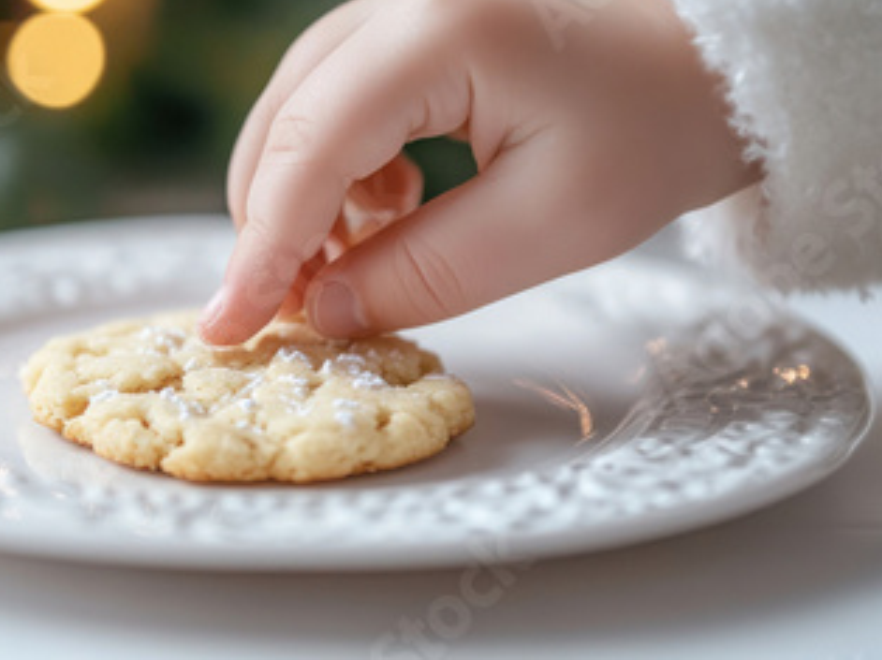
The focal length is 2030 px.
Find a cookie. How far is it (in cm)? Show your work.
Position in the image: (248, 403)
Edges: (23, 386), (473, 414)
Span in the image = √((473 - 23)² + (414 - 386)²) = 451 px
Real span ≈ 7.5 cm
Distance from the camera = focal length · real span / span in the image = 2030 · 7.5 / 451 = 33.8 cm
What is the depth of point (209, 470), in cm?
31.6
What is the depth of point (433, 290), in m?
0.346
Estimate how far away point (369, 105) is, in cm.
33.2
